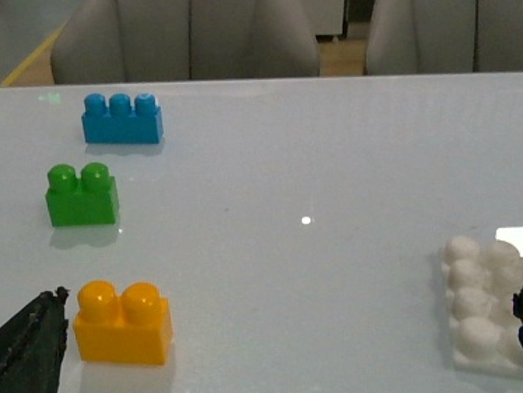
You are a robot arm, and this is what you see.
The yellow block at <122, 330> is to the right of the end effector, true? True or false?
False.
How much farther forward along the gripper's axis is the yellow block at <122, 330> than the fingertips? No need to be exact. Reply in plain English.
Close to 20 centimetres.
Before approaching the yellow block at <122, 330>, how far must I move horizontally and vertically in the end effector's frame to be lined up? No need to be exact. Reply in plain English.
The gripper should go 8 centimetres left and 22 centimetres down.
